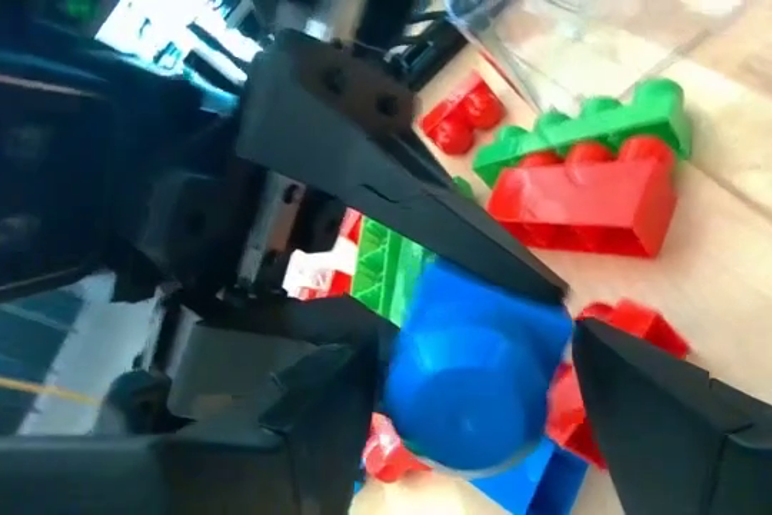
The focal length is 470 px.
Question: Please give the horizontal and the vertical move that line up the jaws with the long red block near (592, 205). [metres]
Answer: Shift it 0.065 meters right and 0.004 meters up.

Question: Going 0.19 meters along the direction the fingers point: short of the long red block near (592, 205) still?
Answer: No

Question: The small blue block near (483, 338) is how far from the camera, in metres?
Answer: I'd estimate 0.079 meters.

